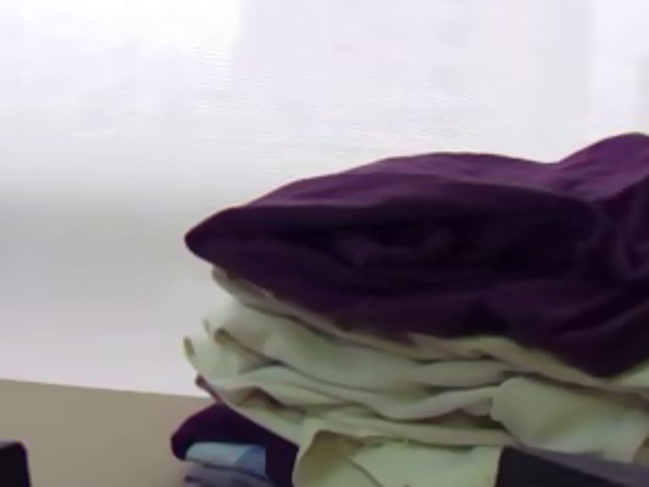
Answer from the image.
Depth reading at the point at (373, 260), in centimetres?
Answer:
Roughly 35cm.
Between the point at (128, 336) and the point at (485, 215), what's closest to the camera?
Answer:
The point at (485, 215).
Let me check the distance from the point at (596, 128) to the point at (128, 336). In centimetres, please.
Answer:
Roughly 44cm.
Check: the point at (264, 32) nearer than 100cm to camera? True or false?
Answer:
True.
